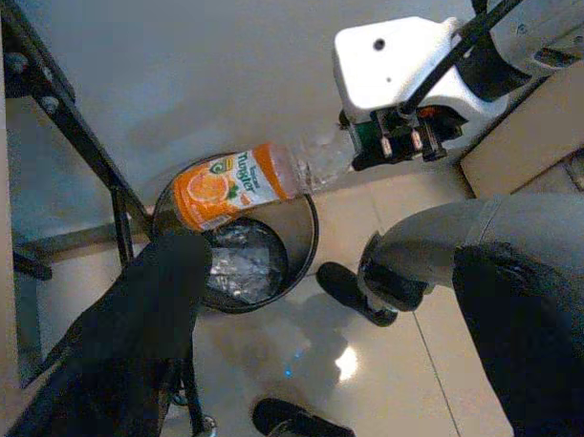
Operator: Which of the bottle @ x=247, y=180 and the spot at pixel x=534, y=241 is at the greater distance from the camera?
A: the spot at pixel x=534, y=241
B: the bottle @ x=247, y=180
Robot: B
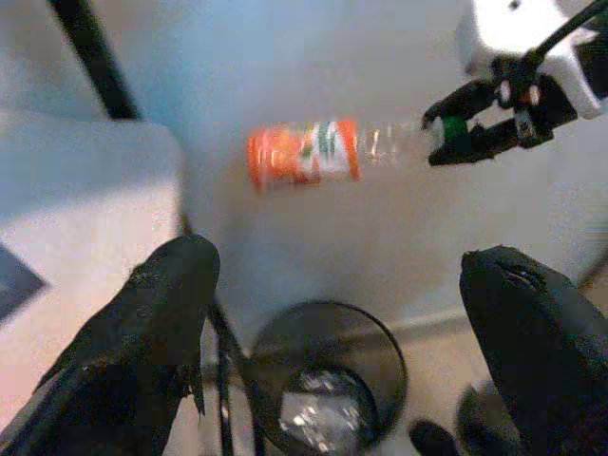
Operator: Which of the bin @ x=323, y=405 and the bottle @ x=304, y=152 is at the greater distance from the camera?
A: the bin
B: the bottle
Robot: A
